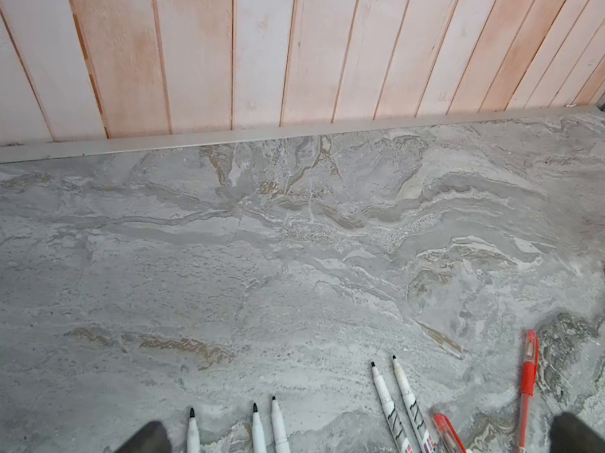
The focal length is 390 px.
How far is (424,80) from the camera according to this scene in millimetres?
534

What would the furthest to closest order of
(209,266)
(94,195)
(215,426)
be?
(94,195), (209,266), (215,426)

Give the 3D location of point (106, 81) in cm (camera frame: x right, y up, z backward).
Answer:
(-19.2, 13.8, -41.9)

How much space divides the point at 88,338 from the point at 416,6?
463mm

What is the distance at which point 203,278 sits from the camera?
1.189 ft

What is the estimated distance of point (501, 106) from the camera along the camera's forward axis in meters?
0.623

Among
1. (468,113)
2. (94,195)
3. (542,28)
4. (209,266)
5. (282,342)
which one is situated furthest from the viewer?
(468,113)

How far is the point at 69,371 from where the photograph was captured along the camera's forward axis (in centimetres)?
30.9

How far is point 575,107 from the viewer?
2.151 feet

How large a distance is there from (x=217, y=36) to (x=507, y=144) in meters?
0.429

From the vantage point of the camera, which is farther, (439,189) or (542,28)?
(542,28)

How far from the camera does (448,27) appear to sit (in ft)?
1.578

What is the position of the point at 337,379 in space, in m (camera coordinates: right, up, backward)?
(0.032, -0.120, -0.325)

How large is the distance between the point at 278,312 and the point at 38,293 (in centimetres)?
18.5

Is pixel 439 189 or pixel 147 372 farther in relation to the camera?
pixel 439 189

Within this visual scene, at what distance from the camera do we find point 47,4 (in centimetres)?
35.9

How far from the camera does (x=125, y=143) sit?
0.446 m

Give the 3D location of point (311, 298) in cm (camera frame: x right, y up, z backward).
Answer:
(1.1, -6.2, -36.4)

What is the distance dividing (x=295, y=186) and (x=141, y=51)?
0.196 metres

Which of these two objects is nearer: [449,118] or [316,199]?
[316,199]

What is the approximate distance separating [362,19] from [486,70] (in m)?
0.238

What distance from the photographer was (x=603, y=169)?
1.826 ft

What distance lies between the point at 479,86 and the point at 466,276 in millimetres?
330
